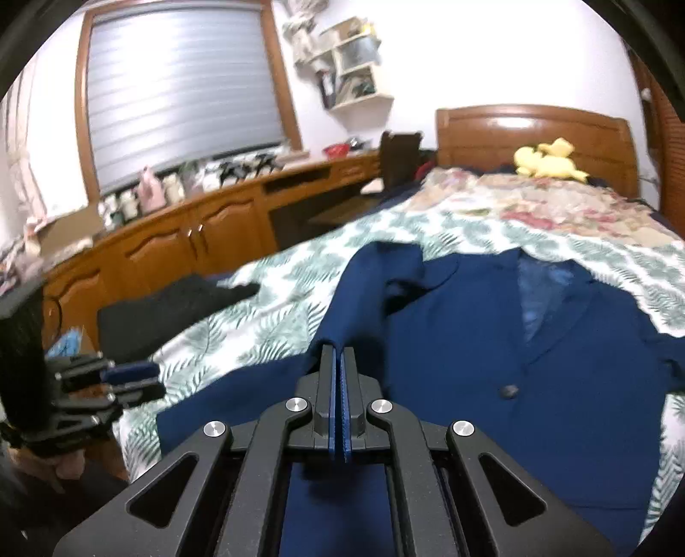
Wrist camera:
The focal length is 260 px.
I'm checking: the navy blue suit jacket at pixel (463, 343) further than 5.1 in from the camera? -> Yep
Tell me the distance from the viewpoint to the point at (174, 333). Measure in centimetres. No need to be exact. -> 39
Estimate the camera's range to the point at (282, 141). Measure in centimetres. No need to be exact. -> 173
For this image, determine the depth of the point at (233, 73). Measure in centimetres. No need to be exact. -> 129
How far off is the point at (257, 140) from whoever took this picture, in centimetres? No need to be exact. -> 159
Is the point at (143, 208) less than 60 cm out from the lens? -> Nope
